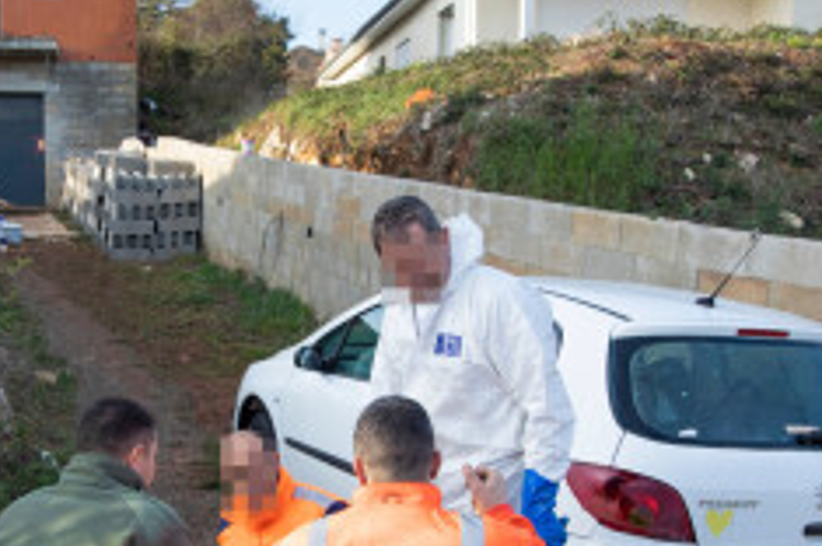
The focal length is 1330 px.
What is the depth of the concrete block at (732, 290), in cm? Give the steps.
Endpoints: (693, 283), (769, 290)
Physical size ≈ 37.3 cm
Apparent size = sqrt((769 - 693)^2 + (290 - 283)^2) = 76 px
Distance = focal length * physical size / apparent size = 1330 * 37.3 / 76 = 652.7 cm
